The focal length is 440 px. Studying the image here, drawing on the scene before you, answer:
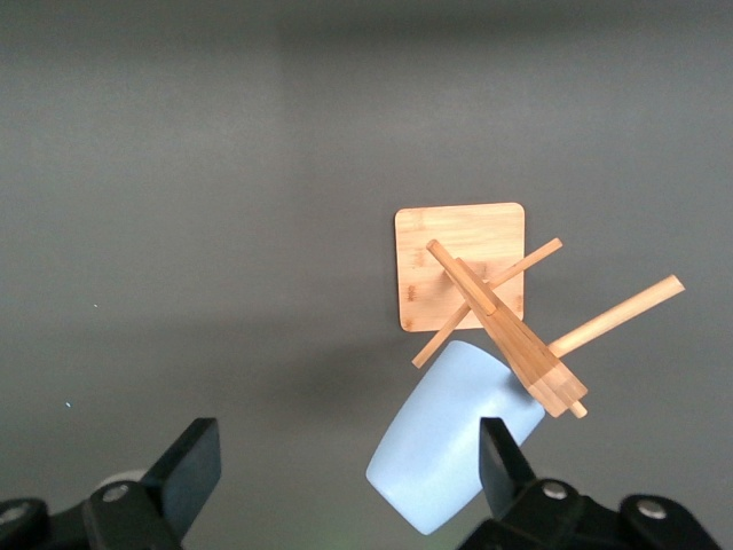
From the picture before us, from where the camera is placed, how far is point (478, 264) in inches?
22.43

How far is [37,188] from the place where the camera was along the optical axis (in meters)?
0.56

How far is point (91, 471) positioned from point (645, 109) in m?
0.90

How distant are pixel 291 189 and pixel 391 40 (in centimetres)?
21.5

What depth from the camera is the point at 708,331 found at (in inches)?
23.51

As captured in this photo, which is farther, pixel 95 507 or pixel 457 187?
pixel 457 187

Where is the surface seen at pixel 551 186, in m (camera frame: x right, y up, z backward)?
(0.230, 0.115, -0.559)

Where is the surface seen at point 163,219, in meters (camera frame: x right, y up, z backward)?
(-0.267, 0.074, -0.570)

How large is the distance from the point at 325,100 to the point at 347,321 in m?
0.28

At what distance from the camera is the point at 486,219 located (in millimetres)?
558

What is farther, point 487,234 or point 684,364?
point 684,364

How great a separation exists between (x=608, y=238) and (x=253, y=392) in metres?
0.52

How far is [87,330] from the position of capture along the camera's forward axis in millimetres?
602

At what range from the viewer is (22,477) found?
64.8 centimetres

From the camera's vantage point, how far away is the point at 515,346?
287 millimetres

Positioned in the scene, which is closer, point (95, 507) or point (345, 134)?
point (95, 507)

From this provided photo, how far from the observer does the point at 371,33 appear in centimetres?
52.4
